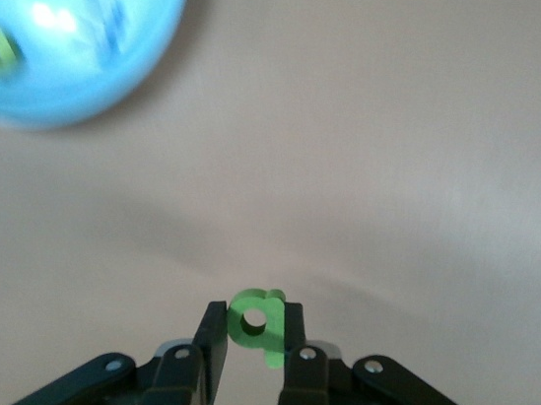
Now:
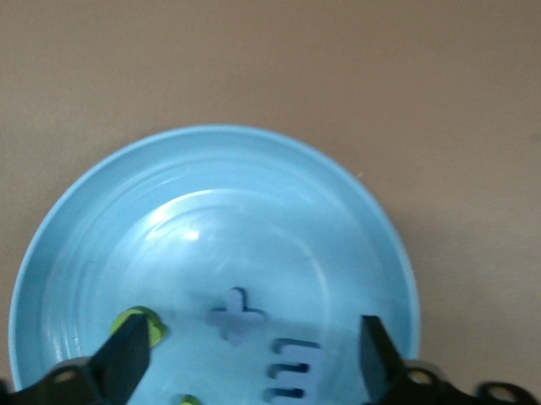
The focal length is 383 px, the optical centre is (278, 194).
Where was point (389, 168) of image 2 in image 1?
out of view
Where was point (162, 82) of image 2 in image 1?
out of view
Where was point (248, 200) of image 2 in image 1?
out of view
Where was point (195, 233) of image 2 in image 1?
out of view
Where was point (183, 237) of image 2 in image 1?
out of view
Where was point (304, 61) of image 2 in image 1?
out of view
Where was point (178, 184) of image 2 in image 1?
out of view
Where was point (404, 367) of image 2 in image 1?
on the gripper
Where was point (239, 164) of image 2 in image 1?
out of view
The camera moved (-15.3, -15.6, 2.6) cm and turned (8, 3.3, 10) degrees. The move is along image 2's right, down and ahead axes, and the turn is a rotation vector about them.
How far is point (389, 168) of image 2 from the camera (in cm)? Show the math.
Match in image 1: out of view, so can't triangulate
Estimated depth ≈ 22.1 cm
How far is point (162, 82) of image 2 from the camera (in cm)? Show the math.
Match in image 1: out of view, so can't triangulate
Estimated depth ≈ 21.5 cm
